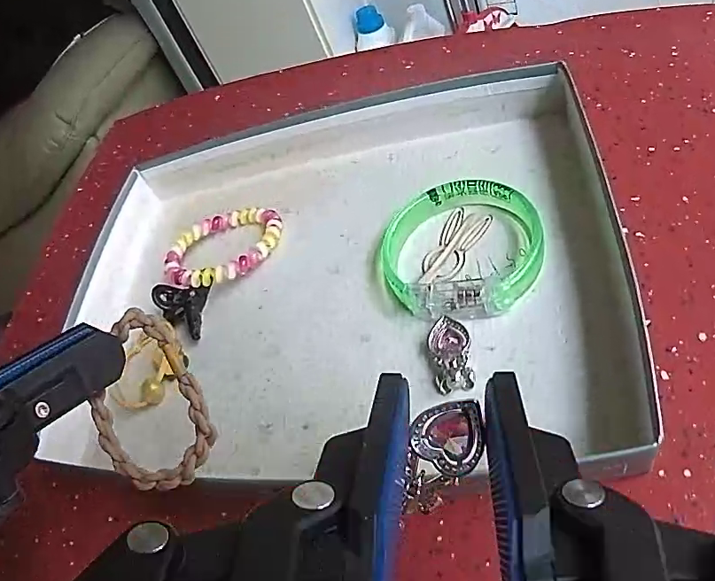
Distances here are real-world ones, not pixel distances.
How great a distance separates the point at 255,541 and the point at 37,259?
0.442m

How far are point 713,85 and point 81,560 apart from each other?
448 mm

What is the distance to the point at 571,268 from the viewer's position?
0.226 meters

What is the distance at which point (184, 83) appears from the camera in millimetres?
1116

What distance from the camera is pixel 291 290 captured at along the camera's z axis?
27.9 cm

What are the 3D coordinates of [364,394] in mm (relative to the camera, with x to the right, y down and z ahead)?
(2, 44, 231)

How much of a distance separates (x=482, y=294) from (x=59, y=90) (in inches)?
36.25

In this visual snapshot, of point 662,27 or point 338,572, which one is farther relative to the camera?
point 662,27

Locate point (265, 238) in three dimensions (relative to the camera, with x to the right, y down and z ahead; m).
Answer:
(-0.050, -0.027, 0.290)

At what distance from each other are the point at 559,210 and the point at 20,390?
0.772ft

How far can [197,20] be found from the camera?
94.3 cm

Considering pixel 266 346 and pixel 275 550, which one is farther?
pixel 266 346

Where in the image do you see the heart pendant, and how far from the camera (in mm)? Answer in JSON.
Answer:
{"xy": [447, 433], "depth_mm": 122}

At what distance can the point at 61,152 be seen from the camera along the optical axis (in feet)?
2.669

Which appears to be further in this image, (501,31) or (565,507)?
(501,31)

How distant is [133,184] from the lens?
13.84 inches

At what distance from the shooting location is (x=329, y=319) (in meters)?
0.260

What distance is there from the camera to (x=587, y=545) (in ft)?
0.214
